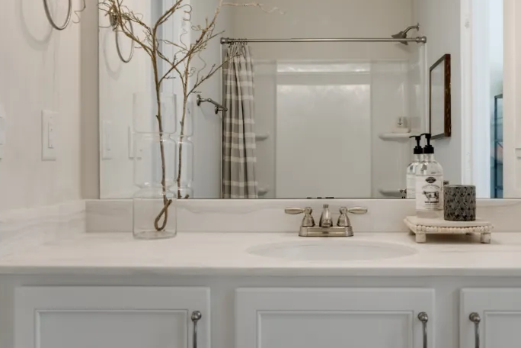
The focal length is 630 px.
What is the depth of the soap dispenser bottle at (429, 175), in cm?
181.3
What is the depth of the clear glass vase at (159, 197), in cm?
183.8
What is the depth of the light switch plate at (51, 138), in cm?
167.9
